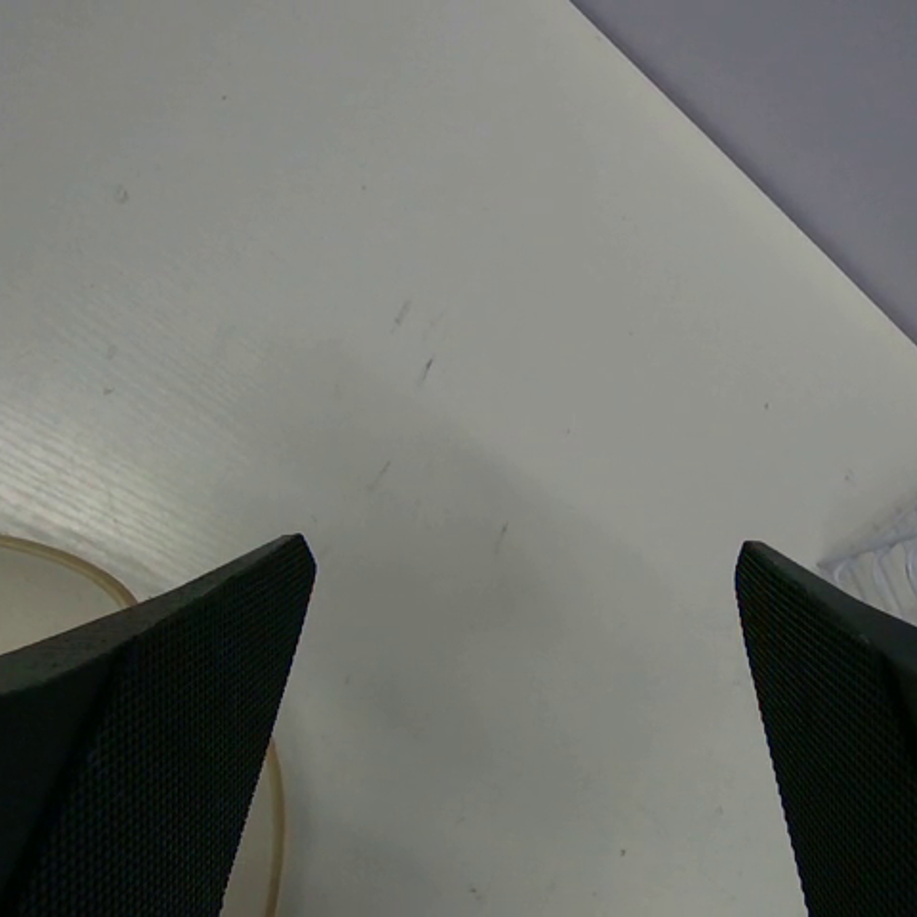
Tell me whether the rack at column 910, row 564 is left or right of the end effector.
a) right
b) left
a)
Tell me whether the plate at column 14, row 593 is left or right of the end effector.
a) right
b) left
b)
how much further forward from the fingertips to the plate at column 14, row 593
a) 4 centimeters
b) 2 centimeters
a)
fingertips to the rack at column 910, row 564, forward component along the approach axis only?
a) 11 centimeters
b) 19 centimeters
b)
